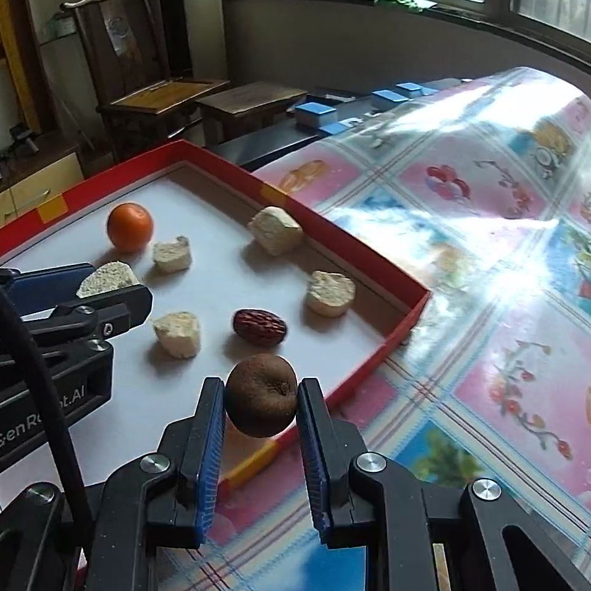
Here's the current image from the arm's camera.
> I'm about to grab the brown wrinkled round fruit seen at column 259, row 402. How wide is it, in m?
Close to 0.022 m.
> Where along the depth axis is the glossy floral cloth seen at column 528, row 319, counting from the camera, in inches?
Somewhere near 8.5 in.
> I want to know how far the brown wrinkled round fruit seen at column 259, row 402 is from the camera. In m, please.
0.108 m from the camera.
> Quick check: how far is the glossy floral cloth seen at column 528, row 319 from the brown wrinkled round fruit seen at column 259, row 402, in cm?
The distance is about 22.0 cm.
